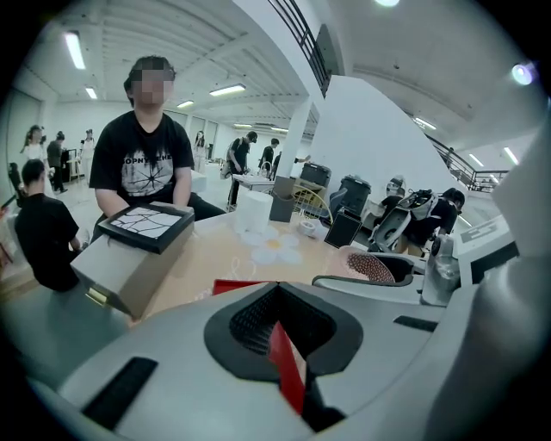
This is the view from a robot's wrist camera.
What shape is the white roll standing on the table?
It is a cylinder.
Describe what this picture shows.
A fisheye view from a gripper shows a table with boxes and other items on it, a person in a black T-shirt behind it, and more people around a large white room.
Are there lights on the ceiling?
Yes, there are several.
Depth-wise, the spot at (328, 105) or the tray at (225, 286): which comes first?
the tray at (225, 286)
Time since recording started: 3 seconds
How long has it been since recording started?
3 seconds
